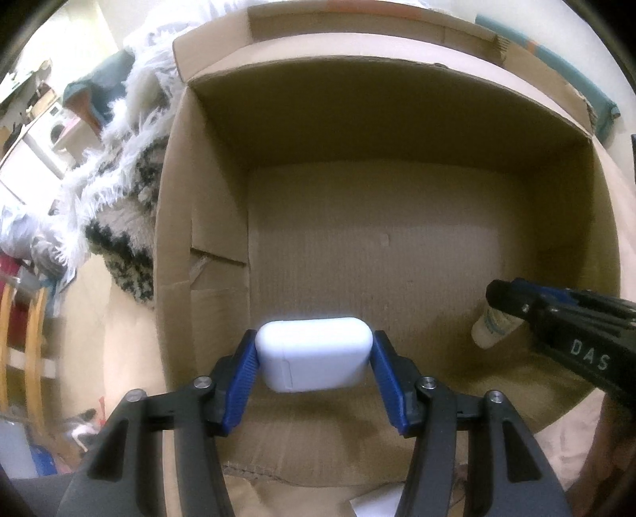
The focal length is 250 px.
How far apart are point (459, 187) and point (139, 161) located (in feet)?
0.851

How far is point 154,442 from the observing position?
53mm

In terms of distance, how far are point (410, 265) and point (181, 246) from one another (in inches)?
5.89

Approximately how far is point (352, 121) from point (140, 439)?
0.576 ft

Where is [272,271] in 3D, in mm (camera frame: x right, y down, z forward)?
(-32, 1, 179)

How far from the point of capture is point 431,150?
0.500 feet

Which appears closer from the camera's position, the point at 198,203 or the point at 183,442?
the point at 183,442

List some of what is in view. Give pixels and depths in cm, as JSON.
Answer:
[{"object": "open cardboard box", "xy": [206, 223], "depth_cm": 11.5}, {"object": "box floor", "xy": [377, 258], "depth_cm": 17.4}, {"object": "bottle", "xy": [491, 330], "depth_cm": 13.4}, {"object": "white rounded case", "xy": [313, 364], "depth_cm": 9.9}]

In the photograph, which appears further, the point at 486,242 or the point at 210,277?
the point at 486,242

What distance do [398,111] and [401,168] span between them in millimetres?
68

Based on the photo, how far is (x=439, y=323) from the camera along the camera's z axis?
0.165m

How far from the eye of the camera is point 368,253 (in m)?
0.175

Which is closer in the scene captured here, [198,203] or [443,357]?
[198,203]

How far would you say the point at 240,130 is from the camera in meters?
0.126

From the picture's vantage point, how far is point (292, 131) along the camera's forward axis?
0.443 ft

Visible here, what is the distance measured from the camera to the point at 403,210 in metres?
0.175

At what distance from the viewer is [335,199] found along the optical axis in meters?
0.179

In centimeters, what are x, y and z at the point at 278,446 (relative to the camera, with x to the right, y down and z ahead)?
(-1.8, 8.5, 9.6)
